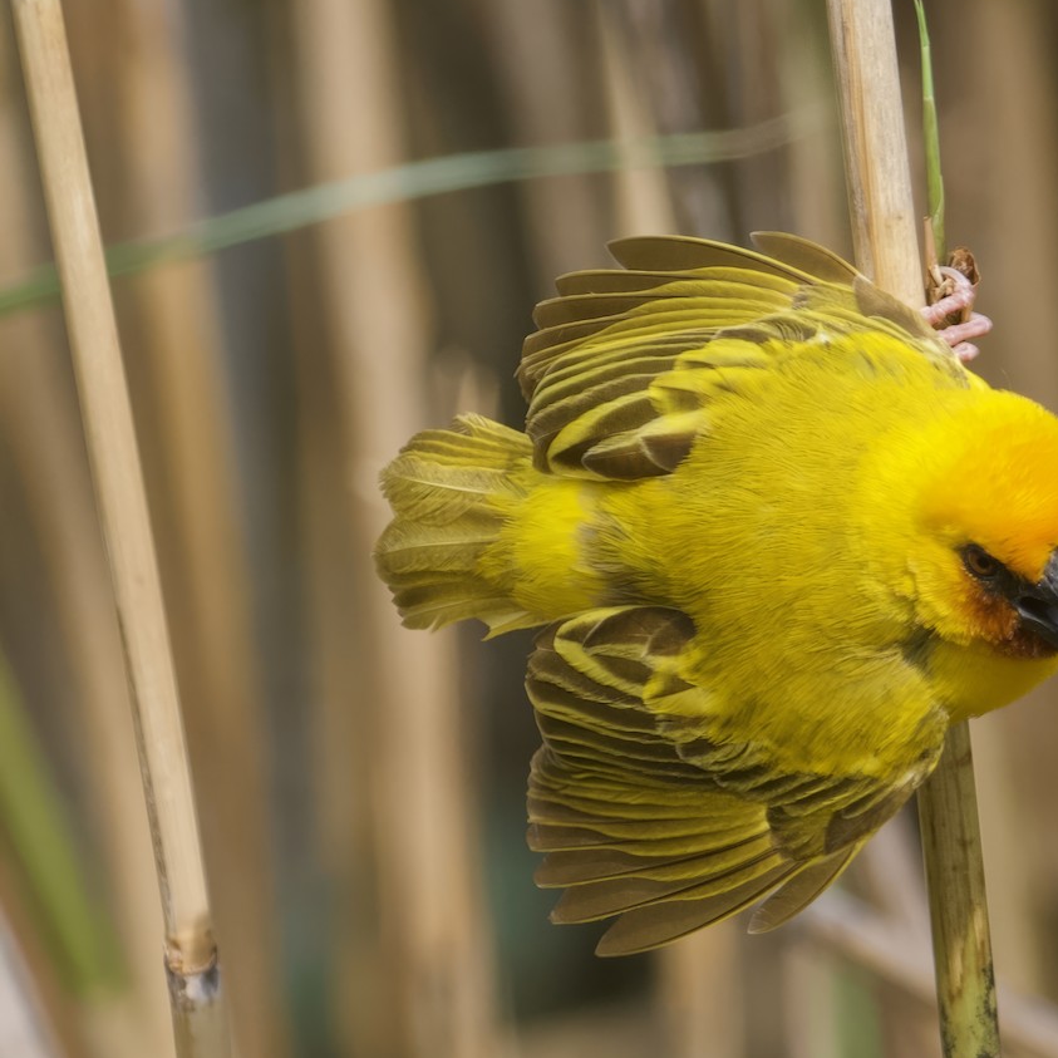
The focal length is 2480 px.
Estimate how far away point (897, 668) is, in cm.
38.3
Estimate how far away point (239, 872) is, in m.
0.492
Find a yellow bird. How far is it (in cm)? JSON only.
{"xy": [751, 570], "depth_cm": 38.5}
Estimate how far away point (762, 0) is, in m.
0.439
